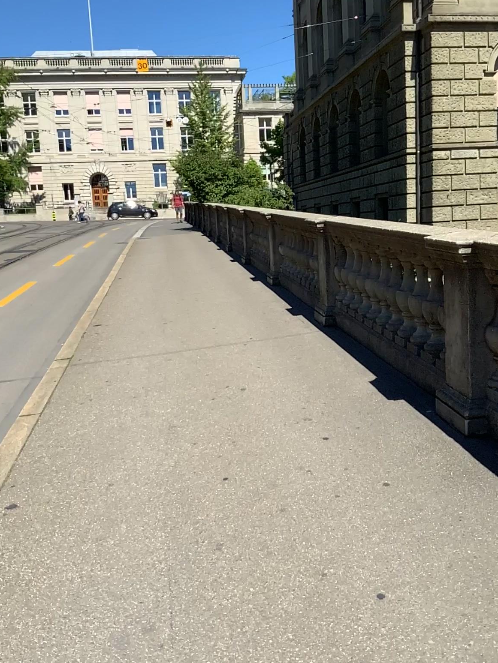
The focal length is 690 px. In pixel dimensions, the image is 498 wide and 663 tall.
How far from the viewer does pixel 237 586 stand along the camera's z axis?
2476 millimetres

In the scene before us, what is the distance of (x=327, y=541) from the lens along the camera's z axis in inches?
107

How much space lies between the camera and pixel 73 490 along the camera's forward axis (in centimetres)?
339

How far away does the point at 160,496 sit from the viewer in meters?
3.25

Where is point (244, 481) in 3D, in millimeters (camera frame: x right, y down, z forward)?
(-22, 718, 3330)

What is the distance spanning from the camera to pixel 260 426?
13.0ft

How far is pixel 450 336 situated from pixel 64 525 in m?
2.23

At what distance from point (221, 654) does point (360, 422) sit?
1999mm

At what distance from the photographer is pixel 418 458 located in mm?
3400

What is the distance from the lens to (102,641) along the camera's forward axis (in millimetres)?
2241

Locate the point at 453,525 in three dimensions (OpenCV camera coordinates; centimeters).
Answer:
(82, 78, 275)

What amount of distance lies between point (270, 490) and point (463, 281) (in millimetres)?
1533

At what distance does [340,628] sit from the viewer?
2.20 m

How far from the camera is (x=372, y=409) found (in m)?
4.16

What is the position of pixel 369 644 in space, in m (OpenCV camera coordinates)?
(0.37, 0.95, 2.11)

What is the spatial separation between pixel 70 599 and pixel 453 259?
250 centimetres
